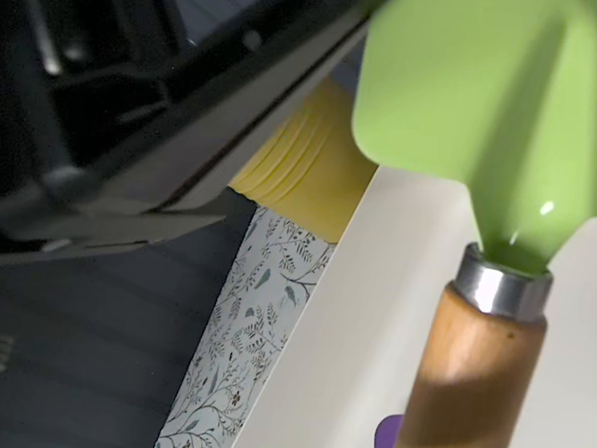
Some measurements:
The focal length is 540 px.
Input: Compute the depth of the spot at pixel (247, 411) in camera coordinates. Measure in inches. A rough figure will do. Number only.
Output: 22
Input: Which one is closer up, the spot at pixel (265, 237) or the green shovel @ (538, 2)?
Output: green shovel @ (538, 2)
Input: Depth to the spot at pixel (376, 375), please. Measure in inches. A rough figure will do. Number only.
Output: 16
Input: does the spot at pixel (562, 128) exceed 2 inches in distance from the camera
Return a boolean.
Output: true
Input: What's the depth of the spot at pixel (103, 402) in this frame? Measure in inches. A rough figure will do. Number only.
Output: 28
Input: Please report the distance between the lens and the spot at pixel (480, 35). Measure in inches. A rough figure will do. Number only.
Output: 4
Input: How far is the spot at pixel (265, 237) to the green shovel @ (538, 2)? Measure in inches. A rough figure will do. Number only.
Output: 26
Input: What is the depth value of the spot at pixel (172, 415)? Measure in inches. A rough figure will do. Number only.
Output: 27
